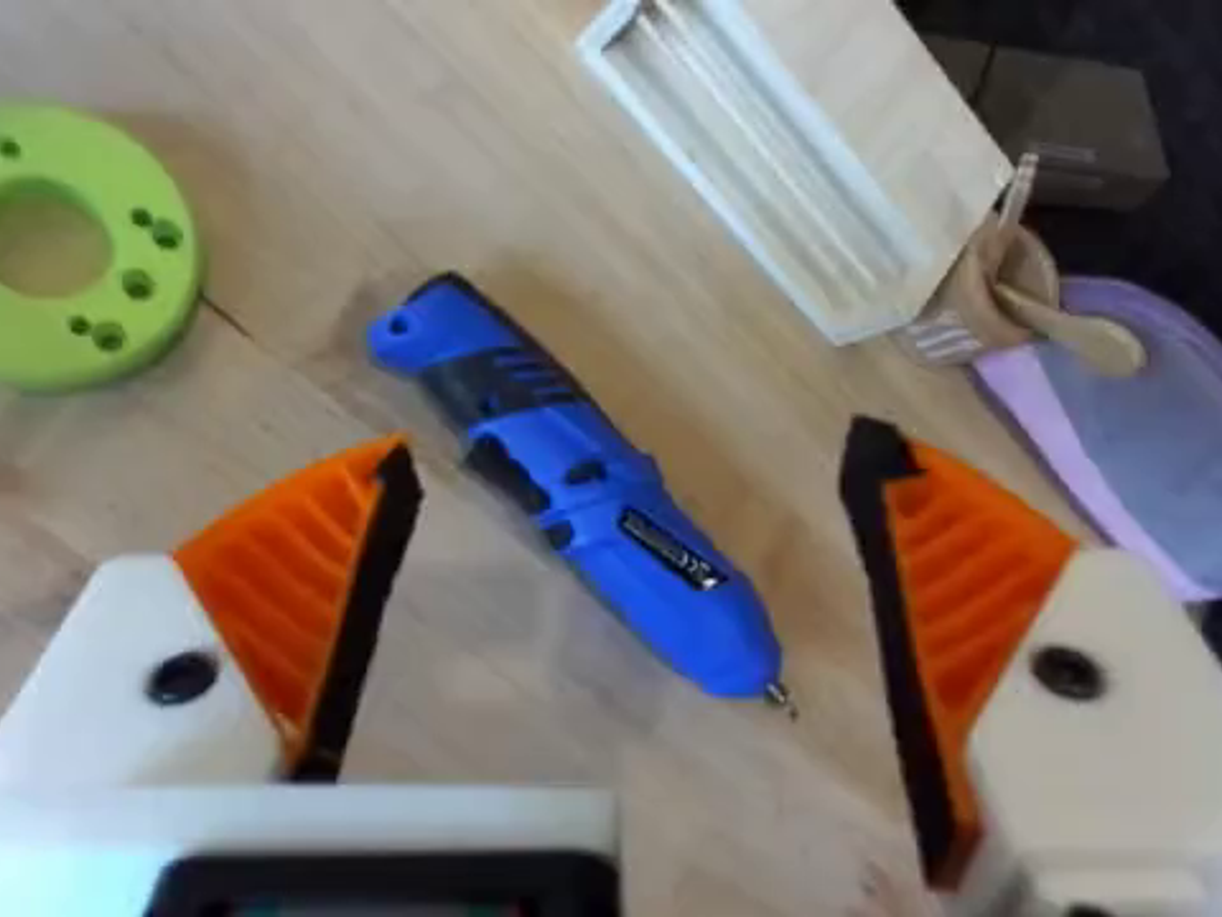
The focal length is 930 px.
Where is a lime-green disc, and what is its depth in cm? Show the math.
Position in the image: (39, 342)
Edge pixels: (34, 105), (34, 388)
Size in the image = 388 − 105 = 283 px
Actual size ≈ 9.3 cm
Depth = focal length × actual size / size in the image = 930 × 9.3 / 283 = 30.6 cm
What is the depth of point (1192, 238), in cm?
207.1
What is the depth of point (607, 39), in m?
0.404
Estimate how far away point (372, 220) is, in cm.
37.3
